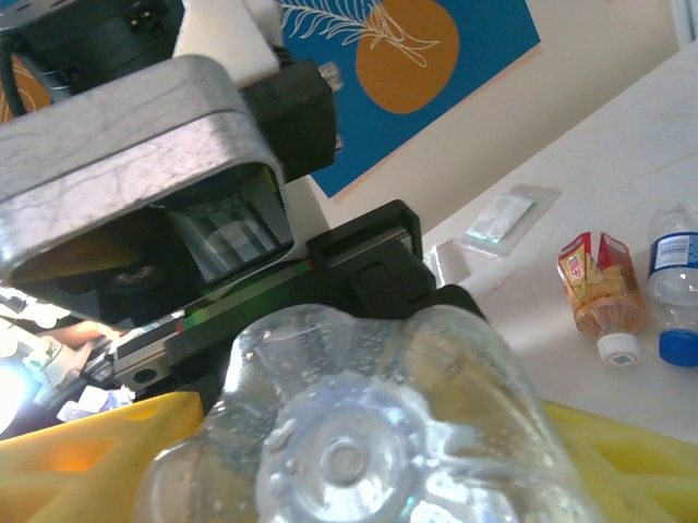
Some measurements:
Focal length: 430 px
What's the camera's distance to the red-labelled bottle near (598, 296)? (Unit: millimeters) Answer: about 385 millimeters
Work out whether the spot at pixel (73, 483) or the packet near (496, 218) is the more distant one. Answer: the packet near (496, 218)
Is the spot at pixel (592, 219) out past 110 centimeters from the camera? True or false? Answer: false
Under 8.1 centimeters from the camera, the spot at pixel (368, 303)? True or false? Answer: false
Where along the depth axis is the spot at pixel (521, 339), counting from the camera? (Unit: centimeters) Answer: about 46.5 centimeters
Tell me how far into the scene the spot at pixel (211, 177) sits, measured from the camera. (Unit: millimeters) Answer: about 65 millimeters
